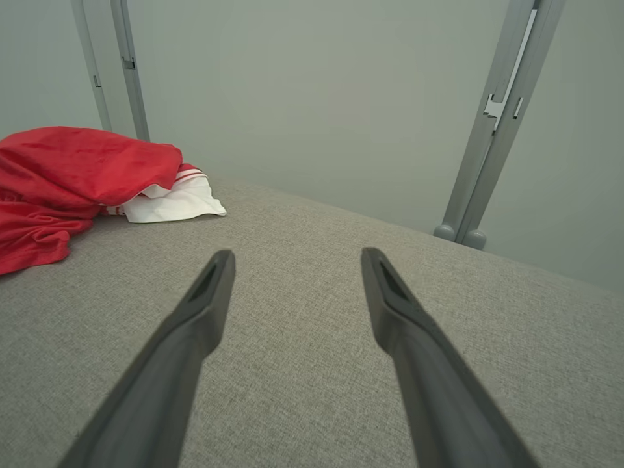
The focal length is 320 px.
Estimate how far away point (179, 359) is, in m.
0.068
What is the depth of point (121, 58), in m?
0.927
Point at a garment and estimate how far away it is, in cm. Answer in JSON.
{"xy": [56, 173], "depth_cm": 31.7}
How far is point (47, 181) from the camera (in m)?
0.317
